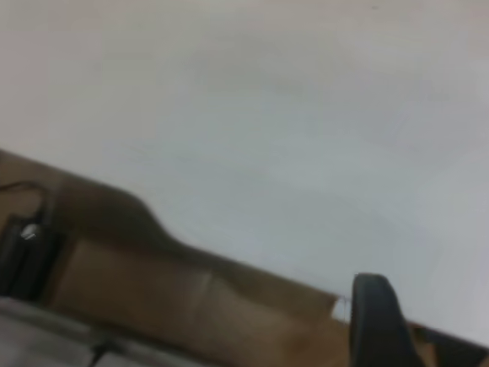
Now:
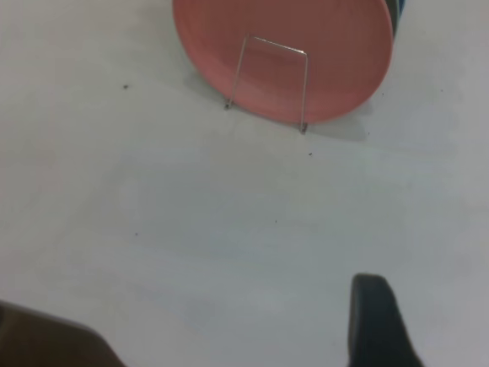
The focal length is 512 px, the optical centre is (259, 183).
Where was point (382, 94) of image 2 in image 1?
out of view
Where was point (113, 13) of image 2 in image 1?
out of view
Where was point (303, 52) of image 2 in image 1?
out of view
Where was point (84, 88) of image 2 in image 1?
out of view
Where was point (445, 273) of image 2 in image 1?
out of view
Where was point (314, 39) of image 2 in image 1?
out of view
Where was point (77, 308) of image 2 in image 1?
[122, 178]
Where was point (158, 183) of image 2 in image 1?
[198, 45]
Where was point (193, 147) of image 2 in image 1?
[237, 1]
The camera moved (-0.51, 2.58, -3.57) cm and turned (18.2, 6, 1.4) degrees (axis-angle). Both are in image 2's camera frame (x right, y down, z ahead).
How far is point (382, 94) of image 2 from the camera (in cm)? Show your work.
Match in image 1: out of view, so can't triangulate
Depth by eye ~ 57.6 cm
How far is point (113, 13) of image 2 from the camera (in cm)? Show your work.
Match in image 1: out of view, so can't triangulate
Depth by eye ~ 60.6 cm
